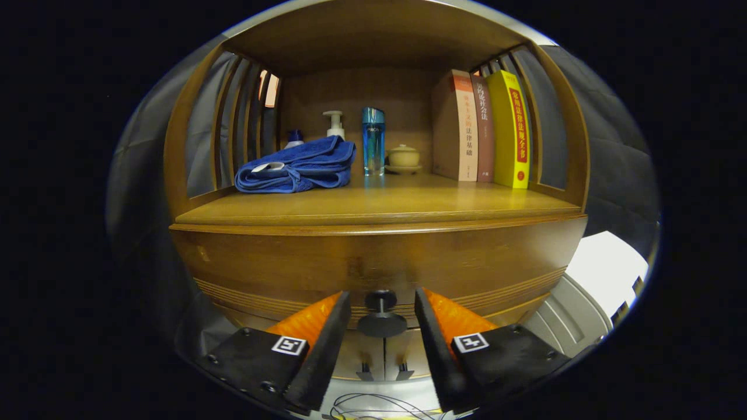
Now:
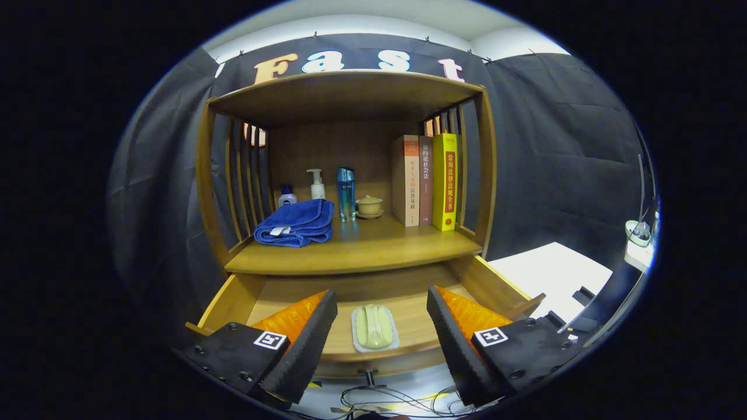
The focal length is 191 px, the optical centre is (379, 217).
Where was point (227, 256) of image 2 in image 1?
[184, 207]
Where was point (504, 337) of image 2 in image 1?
on the gripper
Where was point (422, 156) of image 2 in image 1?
[478, 94]
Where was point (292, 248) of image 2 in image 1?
[280, 194]
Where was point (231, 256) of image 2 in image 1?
[192, 206]
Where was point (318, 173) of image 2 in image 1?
[338, 116]
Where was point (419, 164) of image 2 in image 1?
[475, 102]
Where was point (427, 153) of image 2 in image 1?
[483, 91]
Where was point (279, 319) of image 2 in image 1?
on the gripper
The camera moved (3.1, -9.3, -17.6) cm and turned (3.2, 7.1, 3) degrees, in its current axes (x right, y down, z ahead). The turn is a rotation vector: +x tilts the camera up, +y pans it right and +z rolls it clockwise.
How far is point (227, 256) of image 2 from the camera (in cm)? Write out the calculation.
Same point in image 1: (184, 207)
Lens distortion: too large to triangulate
Estimated depth ≈ 30.2 cm
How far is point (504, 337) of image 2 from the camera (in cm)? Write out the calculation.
Same point in image 1: it moves with the camera, so can't triangulate
Estimated depth ≈ 5.5 cm
